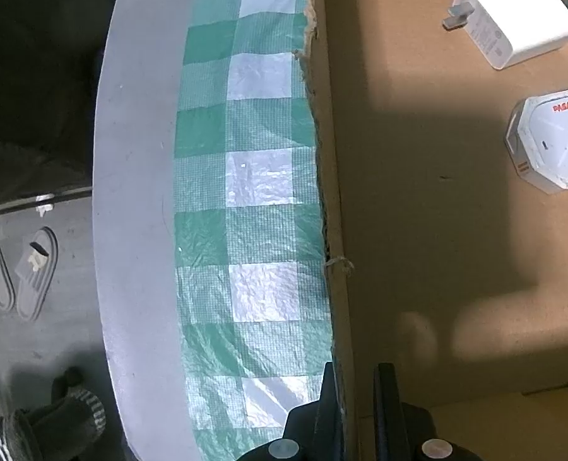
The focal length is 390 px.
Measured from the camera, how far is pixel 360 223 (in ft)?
0.628

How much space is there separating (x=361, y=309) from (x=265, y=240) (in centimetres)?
6.0

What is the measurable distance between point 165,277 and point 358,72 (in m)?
0.153

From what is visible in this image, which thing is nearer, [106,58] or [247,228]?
[247,228]

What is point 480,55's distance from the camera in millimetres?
190

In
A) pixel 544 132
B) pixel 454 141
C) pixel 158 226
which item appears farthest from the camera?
pixel 158 226

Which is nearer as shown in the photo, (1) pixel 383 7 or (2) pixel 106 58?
(1) pixel 383 7

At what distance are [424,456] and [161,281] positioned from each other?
6.65 inches

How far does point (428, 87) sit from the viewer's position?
19.3 centimetres

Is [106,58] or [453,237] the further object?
[106,58]

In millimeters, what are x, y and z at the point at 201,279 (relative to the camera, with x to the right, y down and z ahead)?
(-44, 25, 202)

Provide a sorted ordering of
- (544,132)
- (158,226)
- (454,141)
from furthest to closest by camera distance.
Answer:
1. (158,226)
2. (454,141)
3. (544,132)

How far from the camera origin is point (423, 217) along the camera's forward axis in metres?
0.187

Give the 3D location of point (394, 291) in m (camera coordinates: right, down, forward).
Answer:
(0.055, 0.030, 0.186)

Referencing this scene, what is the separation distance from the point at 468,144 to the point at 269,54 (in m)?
0.122

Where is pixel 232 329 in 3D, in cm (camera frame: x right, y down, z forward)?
(-2.8, 5.1, 19.7)

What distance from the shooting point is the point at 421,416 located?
9.0 cm

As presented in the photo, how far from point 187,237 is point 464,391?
0.170 metres

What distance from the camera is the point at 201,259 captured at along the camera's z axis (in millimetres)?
203

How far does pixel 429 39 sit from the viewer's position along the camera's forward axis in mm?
195

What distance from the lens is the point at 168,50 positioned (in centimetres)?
22.0

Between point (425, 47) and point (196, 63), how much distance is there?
5.26 inches

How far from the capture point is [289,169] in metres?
0.200
